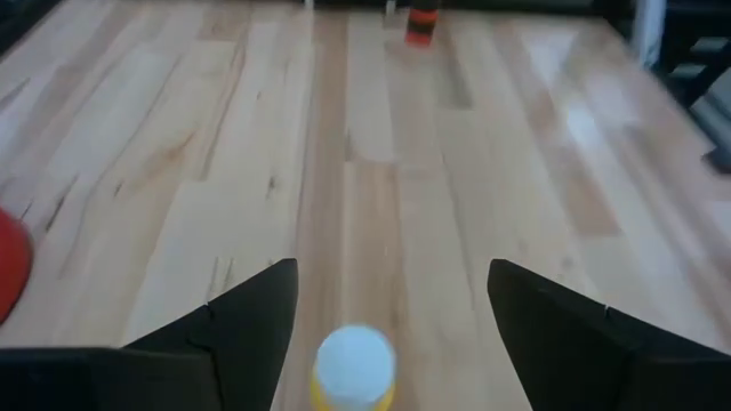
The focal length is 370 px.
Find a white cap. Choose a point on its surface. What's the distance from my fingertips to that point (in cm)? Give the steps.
Where the fingertips would meet: at (402, 273), depth ≈ 11.0 cm
White cap: at (355, 360), depth ≈ 12.5 cm
Ahead = object depth - fingertip depth = 12.5 - 11.0 = 1.5 cm
Right of the fingertips ≈ -1.4 cm
Down from the fingertips ≈ 3.2 cm
Total distance = √(ahead² + right² + down²) = √(1.5² + (-1.4)² + 3.2²) = 3.8 cm
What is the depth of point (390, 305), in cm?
24.3
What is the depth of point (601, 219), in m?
0.298
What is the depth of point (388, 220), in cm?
28.4
